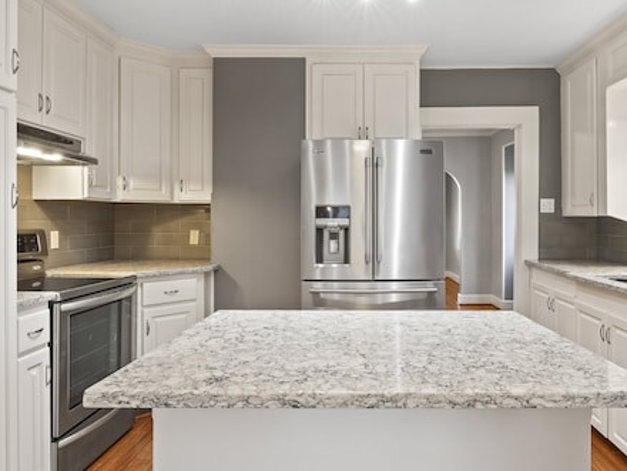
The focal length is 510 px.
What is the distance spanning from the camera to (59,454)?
2457 mm

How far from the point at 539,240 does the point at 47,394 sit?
3327 millimetres

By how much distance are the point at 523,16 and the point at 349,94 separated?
1226 mm

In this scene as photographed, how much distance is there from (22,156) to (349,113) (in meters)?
1.96

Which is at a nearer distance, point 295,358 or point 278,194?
point 295,358

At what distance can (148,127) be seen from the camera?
12.2 ft

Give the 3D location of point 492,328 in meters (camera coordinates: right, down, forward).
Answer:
(0.53, 0.27, 1.46)

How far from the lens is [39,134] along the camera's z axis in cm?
258

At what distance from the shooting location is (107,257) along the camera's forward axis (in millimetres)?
4063

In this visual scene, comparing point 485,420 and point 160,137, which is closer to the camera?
point 485,420

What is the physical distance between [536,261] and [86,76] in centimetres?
326

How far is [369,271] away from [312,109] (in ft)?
3.99

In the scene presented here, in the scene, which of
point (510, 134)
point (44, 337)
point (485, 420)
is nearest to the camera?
point (485, 420)

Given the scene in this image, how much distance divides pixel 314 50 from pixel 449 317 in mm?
2498

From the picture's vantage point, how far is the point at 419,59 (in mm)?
3570

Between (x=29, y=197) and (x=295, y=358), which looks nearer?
(x=295, y=358)

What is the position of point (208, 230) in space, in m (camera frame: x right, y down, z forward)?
(-0.81, -0.04, 4.13)

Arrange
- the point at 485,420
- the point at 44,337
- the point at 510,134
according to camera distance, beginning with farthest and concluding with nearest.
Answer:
the point at 510,134, the point at 44,337, the point at 485,420

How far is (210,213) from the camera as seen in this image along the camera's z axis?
162 inches

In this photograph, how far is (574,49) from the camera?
3.38 meters

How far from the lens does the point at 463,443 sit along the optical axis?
109 cm

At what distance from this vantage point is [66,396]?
2483mm

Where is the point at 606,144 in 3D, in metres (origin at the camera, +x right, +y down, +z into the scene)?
(1.90, -0.59, 3.14)
